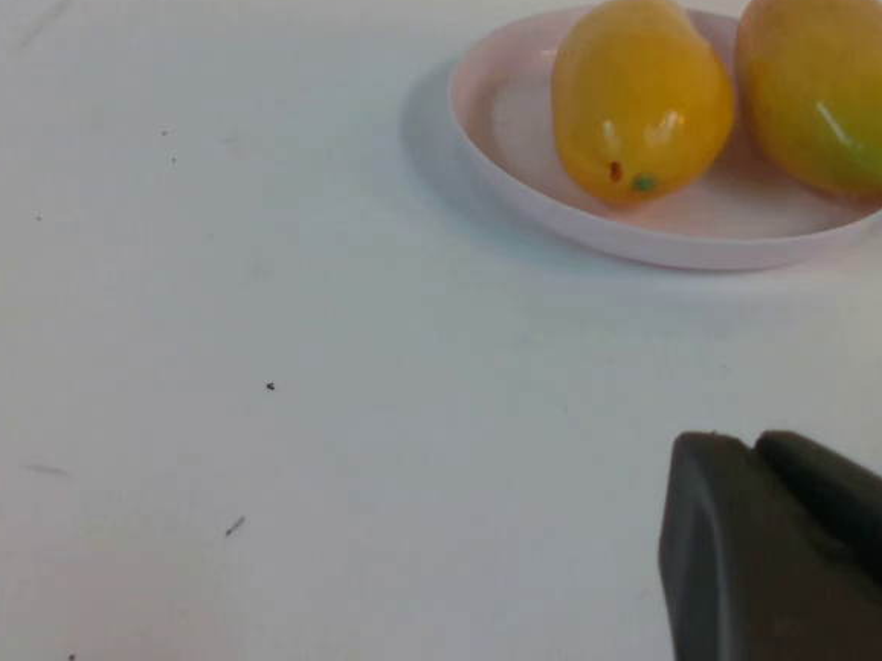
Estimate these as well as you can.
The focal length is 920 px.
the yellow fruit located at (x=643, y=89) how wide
About 2.5 inches.
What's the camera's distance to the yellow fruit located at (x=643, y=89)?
12.4 inches.
